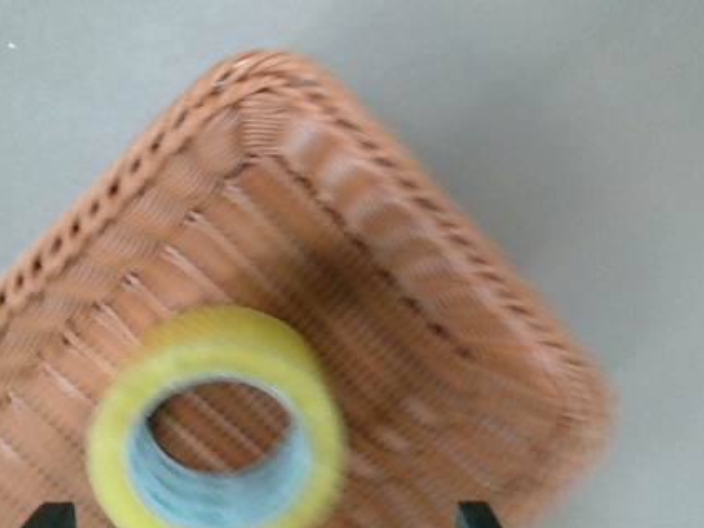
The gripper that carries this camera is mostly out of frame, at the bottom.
Is my end effector aligned on the tape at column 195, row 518 inside 3 centimetres? Return a boolean.
False
Gripper needs to face the brown basket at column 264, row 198. What's the shift across and up/down? Answer in centimetres. Answer in a sentence.
Relative to where the gripper currently aims, the brown basket lies 1.1 centimetres to the left and 8.5 centimetres up.
How far is the tape from me, looking through this camera? Answer in centimetres. Answer in a sentence.
The range from the camera to the tape is 29.6 centimetres.
